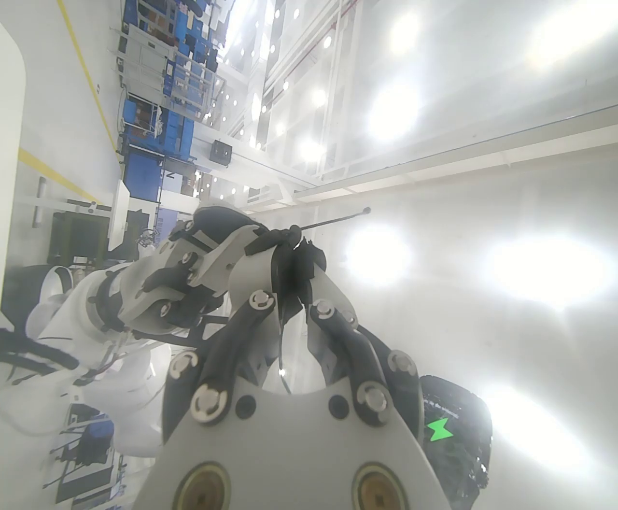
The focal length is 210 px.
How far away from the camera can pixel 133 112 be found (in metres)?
4.541

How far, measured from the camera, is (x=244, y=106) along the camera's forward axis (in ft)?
18.901

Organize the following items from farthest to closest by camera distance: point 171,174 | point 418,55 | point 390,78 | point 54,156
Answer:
point 171,174, point 390,78, point 418,55, point 54,156

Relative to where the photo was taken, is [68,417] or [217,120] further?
[217,120]

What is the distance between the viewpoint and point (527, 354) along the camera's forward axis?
223.9 cm

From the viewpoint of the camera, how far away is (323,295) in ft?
0.332

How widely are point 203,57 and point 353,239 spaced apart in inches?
205.07

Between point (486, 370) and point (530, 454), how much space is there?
768mm

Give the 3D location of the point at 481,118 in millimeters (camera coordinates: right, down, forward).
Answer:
(2335, -1715, 2731)

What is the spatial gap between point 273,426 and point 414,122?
439.9cm

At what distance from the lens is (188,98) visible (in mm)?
4684

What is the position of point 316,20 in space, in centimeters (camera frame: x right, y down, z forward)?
(41.8, -502.7, 464.9)

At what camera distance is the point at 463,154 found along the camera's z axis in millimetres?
2756

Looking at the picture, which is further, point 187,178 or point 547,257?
point 187,178

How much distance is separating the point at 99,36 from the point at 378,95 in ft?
14.076

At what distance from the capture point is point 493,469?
7.833 ft

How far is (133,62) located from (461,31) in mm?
5311

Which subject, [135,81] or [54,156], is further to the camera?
[135,81]

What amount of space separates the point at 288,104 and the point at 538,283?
6.155m

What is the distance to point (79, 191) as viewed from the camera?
2926 mm

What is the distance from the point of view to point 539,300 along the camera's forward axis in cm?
222.1

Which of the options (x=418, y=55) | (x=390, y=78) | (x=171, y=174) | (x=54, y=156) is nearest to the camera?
(x=54, y=156)

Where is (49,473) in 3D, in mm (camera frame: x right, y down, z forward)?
(-4010, 3548, 3467)
